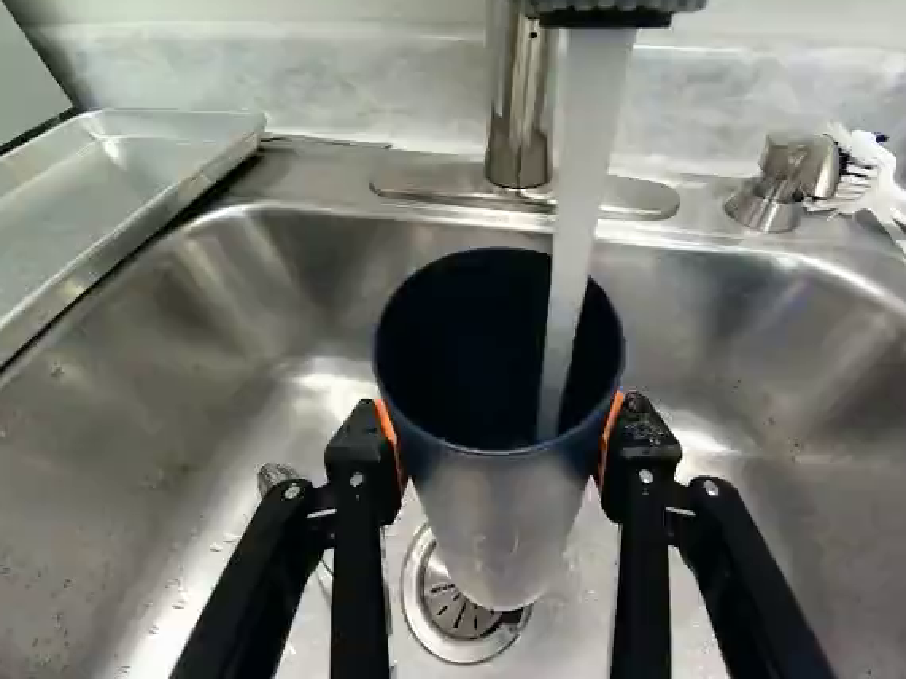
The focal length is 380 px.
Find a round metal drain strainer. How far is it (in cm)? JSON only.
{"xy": [463, 632], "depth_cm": 30.2}
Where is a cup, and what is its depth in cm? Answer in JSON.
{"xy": [460, 329], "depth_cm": 15.5}
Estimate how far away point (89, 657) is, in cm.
25.6
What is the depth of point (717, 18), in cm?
30.2
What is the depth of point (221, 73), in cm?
37.2
